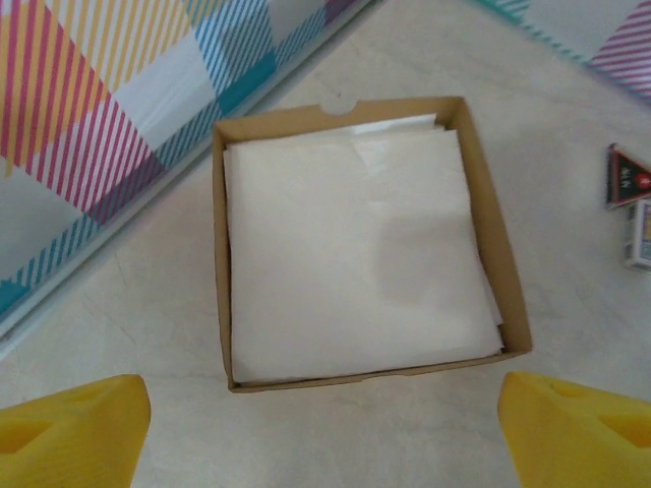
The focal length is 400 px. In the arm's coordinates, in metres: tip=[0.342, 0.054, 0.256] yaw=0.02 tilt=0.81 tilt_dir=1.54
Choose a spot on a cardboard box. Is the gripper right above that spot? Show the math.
Cardboard box: pixel (451, 109)
Spot straight below the gripper: (306, 393)
Gap right in the picture ≈ 0.122 m
Gap up in the picture ≈ 0.229 m
Picture right, in the arm's axes = (cos(yaw), sin(yaw)) = (cos(0.02), sin(0.02)) = (1.000, 0.020)
Picture up, in the arm's axes = (-sin(yaw), cos(yaw)) = (-0.020, 1.000)
Move = gap right · picture right + gap up · picture up = 0.122 · (1.000, 0.020) + 0.229 · (-0.020, 1.000) = (0.117, 0.231) m
Goal = tip + move = (0.342, 0.054) + (0.117, 0.231) = (0.459, 0.285) m
Distance to move = √(0.117² + 0.231²) = 0.259 m
Lined up (within 0.02 m)? 0.259 ≥ 0.02, so no
